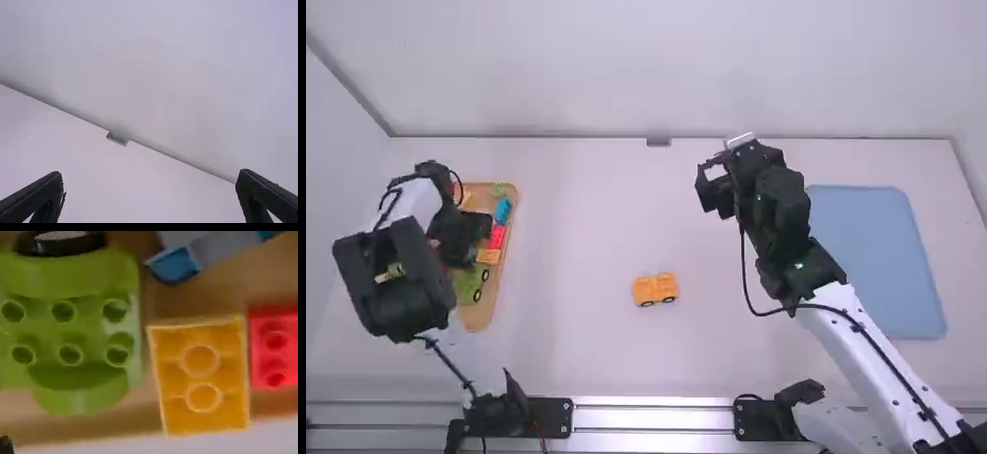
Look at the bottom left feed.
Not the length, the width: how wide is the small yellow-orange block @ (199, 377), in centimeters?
3.1 cm

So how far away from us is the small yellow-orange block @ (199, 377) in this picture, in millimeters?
128 mm

